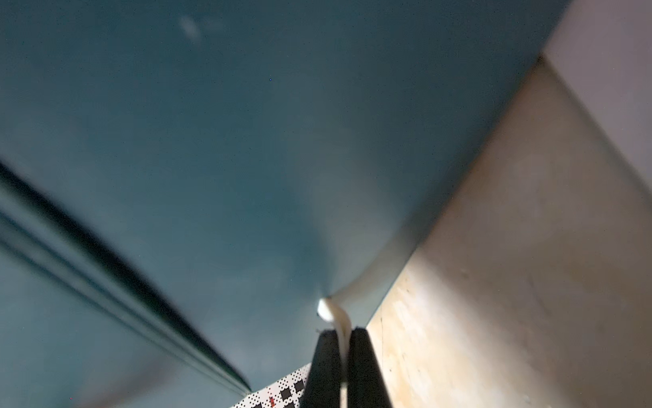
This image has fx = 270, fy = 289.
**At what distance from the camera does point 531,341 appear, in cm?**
6.5

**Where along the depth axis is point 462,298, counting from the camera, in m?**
0.084

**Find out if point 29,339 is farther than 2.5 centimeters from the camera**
yes

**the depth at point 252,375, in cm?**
12.4

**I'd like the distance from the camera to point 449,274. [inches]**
3.4

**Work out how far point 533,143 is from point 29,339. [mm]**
100

